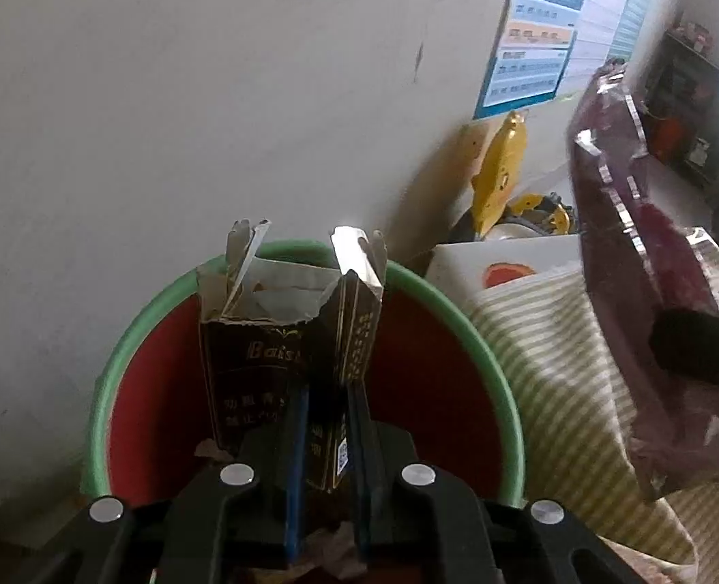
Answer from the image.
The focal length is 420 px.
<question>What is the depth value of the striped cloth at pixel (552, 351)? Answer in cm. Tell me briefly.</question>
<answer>Maybe 27.7 centimetres.</answer>
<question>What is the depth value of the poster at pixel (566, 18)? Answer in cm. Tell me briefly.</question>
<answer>Maybe 65.4 centimetres.</answer>
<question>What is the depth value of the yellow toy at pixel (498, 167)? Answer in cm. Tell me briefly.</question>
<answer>Maybe 66.1 centimetres.</answer>
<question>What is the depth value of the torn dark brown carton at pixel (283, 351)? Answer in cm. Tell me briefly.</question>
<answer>Maybe 11.6 centimetres.</answer>
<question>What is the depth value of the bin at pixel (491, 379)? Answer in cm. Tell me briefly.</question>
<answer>Maybe 24.2 centimetres.</answer>
